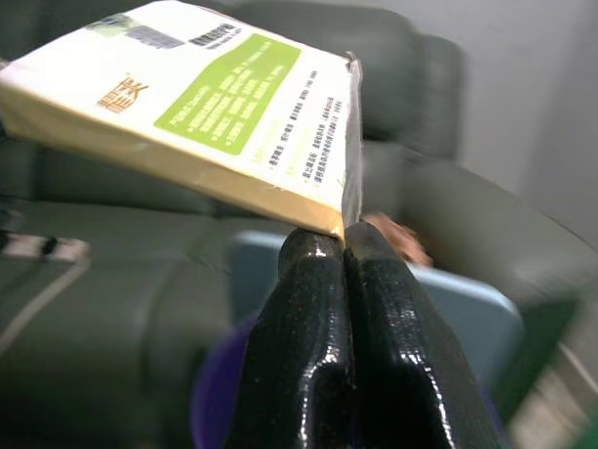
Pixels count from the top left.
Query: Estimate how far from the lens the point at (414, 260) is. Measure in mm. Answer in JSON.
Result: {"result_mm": 818}
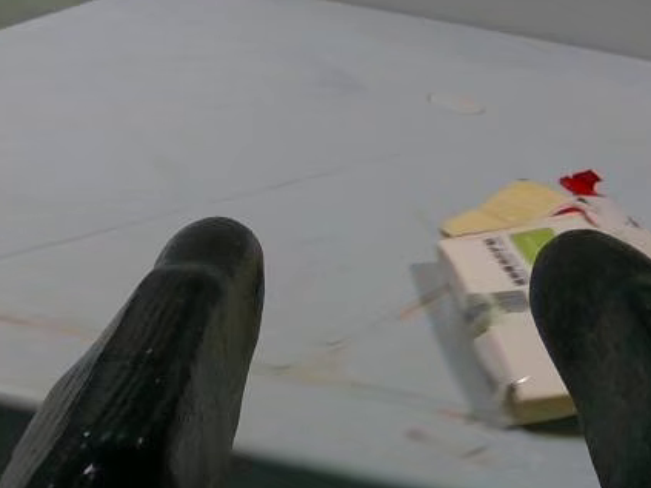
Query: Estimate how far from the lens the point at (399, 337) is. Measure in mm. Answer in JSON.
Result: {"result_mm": 251}
